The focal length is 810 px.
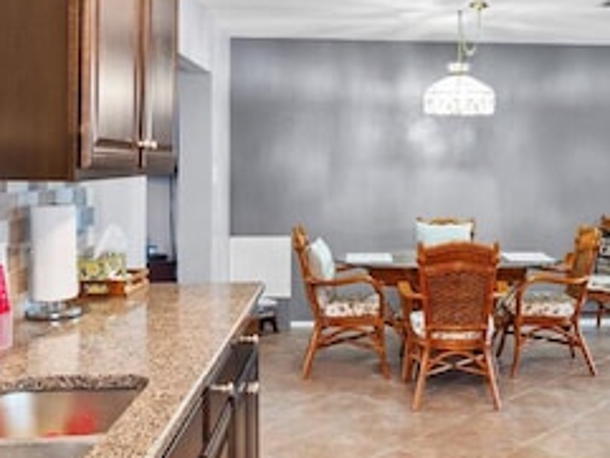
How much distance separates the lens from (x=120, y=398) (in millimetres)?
2017

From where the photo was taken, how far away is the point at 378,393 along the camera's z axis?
16.2ft

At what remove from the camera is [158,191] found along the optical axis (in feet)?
23.6

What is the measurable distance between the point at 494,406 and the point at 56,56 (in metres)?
3.31

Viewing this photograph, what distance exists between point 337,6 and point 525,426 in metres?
2.98

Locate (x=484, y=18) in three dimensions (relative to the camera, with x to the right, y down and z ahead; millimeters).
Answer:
(1335, -1558, 5794)

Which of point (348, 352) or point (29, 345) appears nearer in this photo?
point (29, 345)

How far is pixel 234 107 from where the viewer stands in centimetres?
696

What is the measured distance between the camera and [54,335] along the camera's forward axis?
257cm

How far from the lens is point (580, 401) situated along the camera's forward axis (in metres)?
4.70

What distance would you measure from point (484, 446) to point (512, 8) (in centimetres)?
299

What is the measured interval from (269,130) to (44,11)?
15.9 ft

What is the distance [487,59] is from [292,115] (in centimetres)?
178

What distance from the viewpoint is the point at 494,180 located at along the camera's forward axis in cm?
700

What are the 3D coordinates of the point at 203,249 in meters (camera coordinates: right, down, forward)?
(-0.75, 0.13, 6.46)

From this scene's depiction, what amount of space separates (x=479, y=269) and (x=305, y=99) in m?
3.02

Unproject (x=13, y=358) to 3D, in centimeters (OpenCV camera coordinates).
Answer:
(-74, 32, 228)

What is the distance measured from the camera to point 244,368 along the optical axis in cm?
298

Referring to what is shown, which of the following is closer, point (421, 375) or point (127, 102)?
point (127, 102)

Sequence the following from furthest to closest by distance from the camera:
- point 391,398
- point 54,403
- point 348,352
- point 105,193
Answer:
point 348,352 > point 391,398 > point 105,193 > point 54,403

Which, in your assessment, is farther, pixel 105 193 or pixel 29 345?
pixel 105 193

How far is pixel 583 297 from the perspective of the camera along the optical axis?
17.5 feet

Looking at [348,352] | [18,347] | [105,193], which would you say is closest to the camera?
[18,347]
